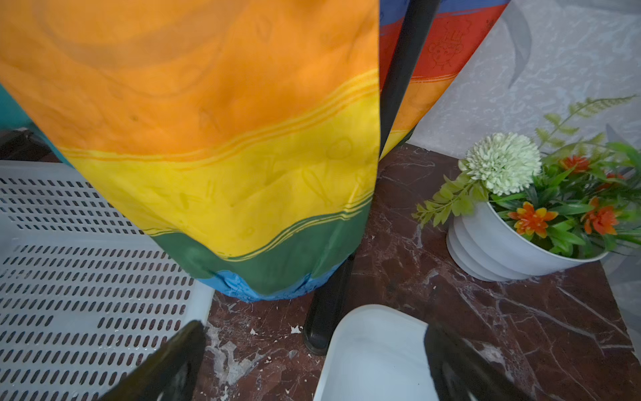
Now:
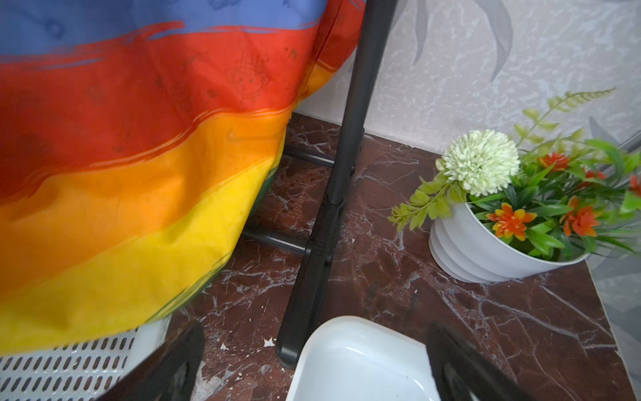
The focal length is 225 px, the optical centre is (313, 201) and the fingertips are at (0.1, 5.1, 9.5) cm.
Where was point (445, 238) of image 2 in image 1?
[465, 236]
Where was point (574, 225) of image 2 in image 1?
[595, 223]
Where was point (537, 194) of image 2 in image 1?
[557, 194]
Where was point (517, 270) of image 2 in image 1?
[537, 267]
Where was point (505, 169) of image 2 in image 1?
[528, 169]
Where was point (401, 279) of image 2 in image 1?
[420, 275]
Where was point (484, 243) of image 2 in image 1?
[505, 240]
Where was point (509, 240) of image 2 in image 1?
[531, 237]
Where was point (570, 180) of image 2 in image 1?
[590, 182]
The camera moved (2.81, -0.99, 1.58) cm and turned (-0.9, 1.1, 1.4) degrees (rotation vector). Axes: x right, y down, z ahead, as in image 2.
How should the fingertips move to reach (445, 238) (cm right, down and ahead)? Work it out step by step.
Same point in image 1: (465, 236)
Lens distortion: small
With the camera's turn undone = (465, 236) rotated by (0.9, -1.1, -1.4) degrees = (459, 228)
Disparity in x = 459 − 445 = 14 px
Pixels from centre = 459 − 313 = 146 px
Depth = (focal length × move right − pixels from centre × move ahead) ÷ disparity = (225 × 2.81 − 146 × 1.58) ÷ 14 = (632.25 − 230.68) ÷ 14 = 401.57 ÷ 14 = 28.7 cm
Right of the camera ≈ 17.0 cm
Down from the camera ≈ 4.4 cm
Offset = (right, down, depth) − fingertips = (17.0, 4.4, 28.7) − (0.1, 5.1, 9.5) = (16.9, -0.7, 19.2) cm
Is that point where the fingertips would close? no
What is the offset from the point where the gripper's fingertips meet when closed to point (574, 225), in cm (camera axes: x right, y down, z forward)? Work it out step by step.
Same point in image 1: (595, 223)
Lens distortion: small
With the camera's turn undone = (595, 223) rotated by (0.9, -1.1, -1.4) degrees = (584, 212)
Disparity in y = 212 − 225 = -13 px
Pixels from centre = 212 − 201 = 11 px
Depth = (focal length × move down − pixels from centre × move ahead) ÷ disparity = (225 × (-0.99) − 11 × 1.58) ÷ (-13) = (-222.75 − 17.38) ÷ (-13) = -240.13 ÷ (-13) = 18.5 cm
Right of the camera ≈ 21.6 cm
Down from the camera ≈ 1.8 cm
Offset = (right, down, depth) − fingertips = (21.6, 1.8, 18.5) − (0.1, 5.1, 9.5) = (21.5, -3.3, 9.0) cm
Is that point where the fingertips would close? no
